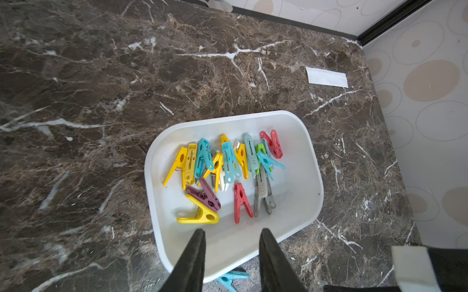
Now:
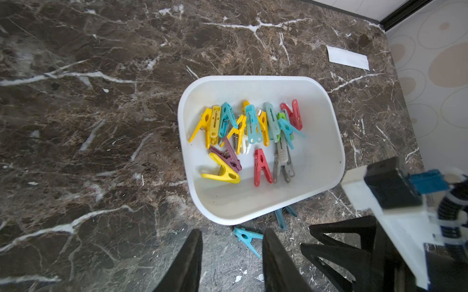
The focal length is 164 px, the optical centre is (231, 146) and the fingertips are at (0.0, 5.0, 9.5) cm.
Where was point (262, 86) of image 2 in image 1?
[238, 123]
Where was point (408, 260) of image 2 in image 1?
out of view
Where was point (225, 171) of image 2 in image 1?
[203, 213]
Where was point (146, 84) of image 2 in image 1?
[115, 127]
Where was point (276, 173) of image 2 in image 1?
[257, 206]
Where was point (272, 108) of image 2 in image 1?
[250, 140]
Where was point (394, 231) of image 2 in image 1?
out of view
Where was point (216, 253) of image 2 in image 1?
out of view
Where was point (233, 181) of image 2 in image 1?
[211, 222]
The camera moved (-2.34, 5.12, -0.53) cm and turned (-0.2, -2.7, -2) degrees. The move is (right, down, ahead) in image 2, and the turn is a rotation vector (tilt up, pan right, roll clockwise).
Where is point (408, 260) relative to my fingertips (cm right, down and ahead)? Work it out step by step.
Same point in image 1: out of view, so can't triangulate
Estimated depth ≈ 13.2 cm
Right of the camera ≈ 14.3 cm
Down from the camera ≈ 8.6 cm
From the fingertips = (right, down, depth) - fingertips = (14.3, 8.6, 13.2) - (0.0, 5.0, 9.5) = (14.3, 3.6, 3.7) cm
If I closed now, would that point be between the fingertips? no
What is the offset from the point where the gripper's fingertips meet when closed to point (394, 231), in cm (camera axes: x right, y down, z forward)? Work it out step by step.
Same point in image 1: out of view, so can't triangulate
Estimated depth ≈ 13.5 cm
Right of the camera ≈ 13.5 cm
Down from the camera ≈ 6.6 cm
From the fingertips = (right, down, depth) - fingertips = (13.5, 6.6, 13.5) - (0.0, 5.0, 9.5) = (13.5, 1.6, 4.0) cm
If I closed now, would that point be between the fingertips? no
